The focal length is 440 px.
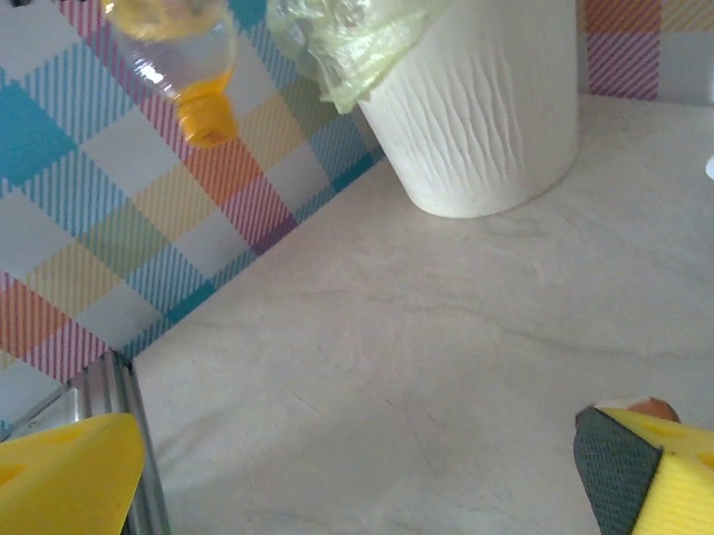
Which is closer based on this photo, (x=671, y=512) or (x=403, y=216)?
(x=671, y=512)

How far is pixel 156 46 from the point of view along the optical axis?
239 millimetres

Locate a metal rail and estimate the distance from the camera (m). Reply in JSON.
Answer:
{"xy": [122, 392], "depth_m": 0.586}

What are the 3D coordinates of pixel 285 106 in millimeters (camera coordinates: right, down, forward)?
(-100, -245, 657)

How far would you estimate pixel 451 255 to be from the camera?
491 mm

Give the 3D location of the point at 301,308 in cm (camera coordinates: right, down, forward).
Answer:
(-6.2, 4.8, 54.1)

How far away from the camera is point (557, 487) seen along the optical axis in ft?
0.976

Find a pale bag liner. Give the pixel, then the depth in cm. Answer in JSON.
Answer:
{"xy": [347, 46], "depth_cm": 39.1}

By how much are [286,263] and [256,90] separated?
252 mm

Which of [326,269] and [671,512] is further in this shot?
[326,269]

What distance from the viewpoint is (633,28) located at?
1.619 ft

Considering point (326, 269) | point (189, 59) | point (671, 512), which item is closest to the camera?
point (671, 512)

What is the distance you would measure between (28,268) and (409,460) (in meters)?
0.537

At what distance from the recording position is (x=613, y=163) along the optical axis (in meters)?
0.480

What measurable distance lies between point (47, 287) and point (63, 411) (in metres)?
0.178

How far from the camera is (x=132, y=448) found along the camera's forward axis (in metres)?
0.090

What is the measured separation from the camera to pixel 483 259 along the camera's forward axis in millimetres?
466

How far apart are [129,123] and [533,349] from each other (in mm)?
543

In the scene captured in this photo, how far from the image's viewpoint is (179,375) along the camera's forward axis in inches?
21.80
